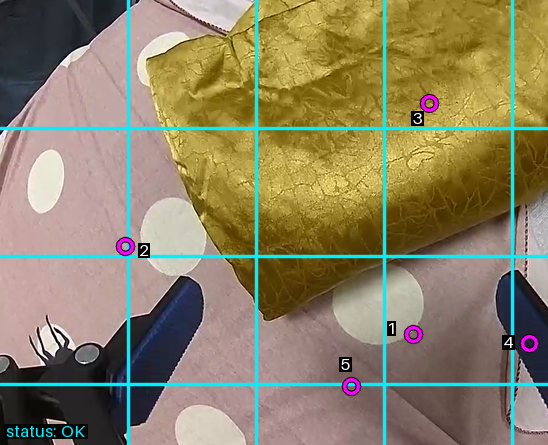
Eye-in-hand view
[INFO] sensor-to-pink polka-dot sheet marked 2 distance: 0.340 m
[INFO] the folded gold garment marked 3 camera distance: 0.213 m
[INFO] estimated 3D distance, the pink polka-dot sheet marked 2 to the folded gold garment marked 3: 0.297 m
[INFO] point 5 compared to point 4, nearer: point 4
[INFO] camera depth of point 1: 0.287 m
